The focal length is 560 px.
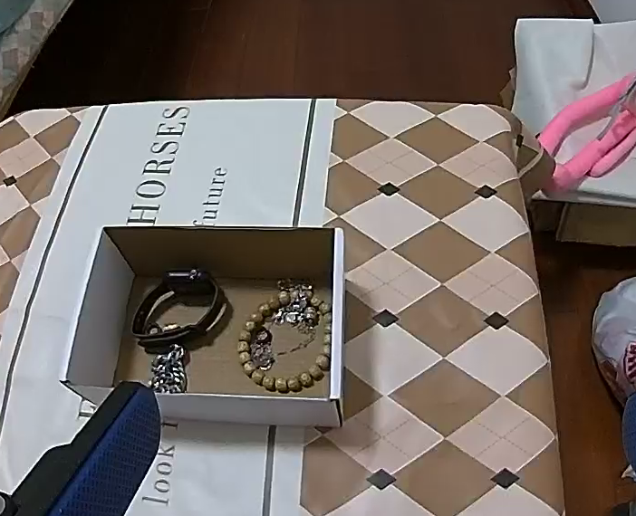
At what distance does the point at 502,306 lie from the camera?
41.1 cm

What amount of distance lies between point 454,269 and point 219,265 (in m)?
0.182

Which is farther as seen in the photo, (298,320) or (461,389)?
(298,320)

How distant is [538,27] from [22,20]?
2.963 ft

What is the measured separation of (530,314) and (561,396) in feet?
1.578

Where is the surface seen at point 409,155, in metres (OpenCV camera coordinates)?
(0.082, -0.093, 0.495)

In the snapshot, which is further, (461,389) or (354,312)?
(354,312)

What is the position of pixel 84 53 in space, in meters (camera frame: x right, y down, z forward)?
(-0.634, -0.527, 1.326)

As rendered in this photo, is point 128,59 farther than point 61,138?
Yes

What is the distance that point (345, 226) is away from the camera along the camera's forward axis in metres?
0.460

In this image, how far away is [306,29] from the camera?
4.291 feet

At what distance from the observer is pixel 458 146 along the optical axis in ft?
1.630

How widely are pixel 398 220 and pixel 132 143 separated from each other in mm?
274

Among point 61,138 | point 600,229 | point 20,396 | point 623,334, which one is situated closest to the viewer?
point 20,396

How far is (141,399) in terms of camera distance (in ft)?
0.356

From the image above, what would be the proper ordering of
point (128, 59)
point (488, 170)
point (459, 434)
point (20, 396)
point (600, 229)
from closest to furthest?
point (459, 434) < point (20, 396) < point (488, 170) < point (600, 229) < point (128, 59)

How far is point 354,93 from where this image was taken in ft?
3.854

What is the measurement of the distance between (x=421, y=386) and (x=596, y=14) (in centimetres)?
121.2

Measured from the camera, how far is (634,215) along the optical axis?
789 mm

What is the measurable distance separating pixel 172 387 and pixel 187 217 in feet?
0.502

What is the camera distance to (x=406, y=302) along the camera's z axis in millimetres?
421

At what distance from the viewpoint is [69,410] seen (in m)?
0.393

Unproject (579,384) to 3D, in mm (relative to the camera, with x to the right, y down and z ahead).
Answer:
(409, 207, 804)
